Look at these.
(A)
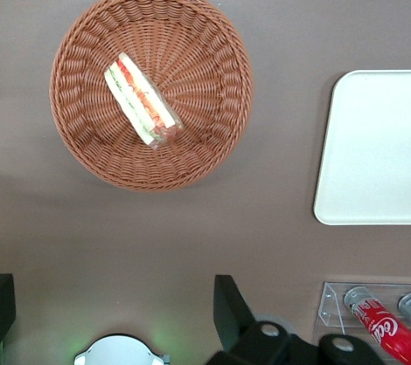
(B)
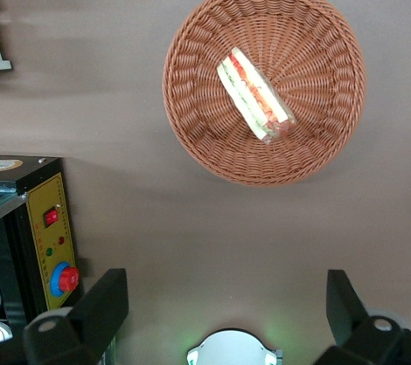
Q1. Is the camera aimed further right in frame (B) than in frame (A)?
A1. No

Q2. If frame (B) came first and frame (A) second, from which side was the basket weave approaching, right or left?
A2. Right

